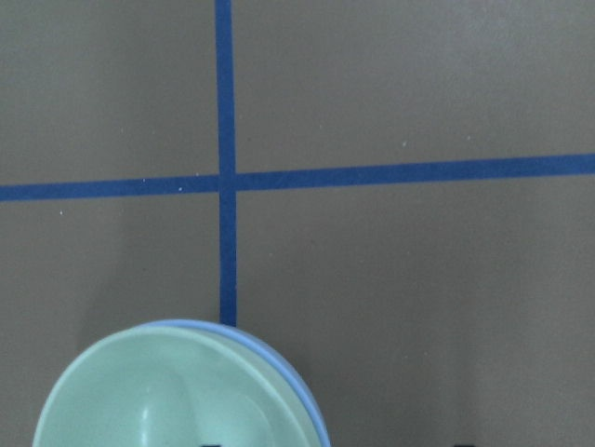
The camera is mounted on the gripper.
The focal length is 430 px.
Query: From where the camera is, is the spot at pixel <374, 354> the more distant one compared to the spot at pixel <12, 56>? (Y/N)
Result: N
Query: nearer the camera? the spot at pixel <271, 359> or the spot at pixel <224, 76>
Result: the spot at pixel <271, 359>
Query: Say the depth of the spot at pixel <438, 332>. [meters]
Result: 0.221 metres
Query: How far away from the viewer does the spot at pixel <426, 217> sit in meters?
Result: 0.225 metres
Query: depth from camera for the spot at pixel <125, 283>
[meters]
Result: 0.255 metres
